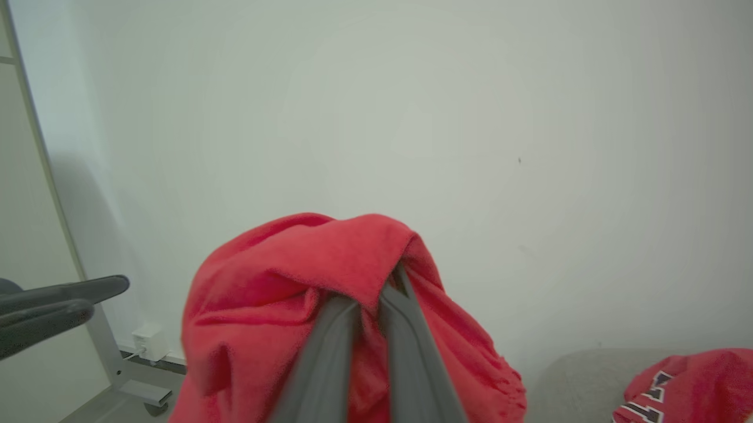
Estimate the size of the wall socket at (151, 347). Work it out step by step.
Actual size ≈ 12.3 cm
Edges: (144, 324), (156, 361)
Size in pixels = √((156 − 144)² + (361 − 324)²) = 39 px
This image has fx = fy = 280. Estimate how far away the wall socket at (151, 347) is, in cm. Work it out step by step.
Depth = focal length × actual size ÷ size in pixels = 280 × 12.3 ÷ 39 = 88.3 cm
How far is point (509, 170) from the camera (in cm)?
47.2
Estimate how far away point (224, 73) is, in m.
0.57
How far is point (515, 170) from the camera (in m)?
0.47
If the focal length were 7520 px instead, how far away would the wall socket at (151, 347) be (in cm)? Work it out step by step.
Depth = focal length × actual size ÷ size in pixels = 7520 × 12.3 ÷ 39 = 2371.7 cm
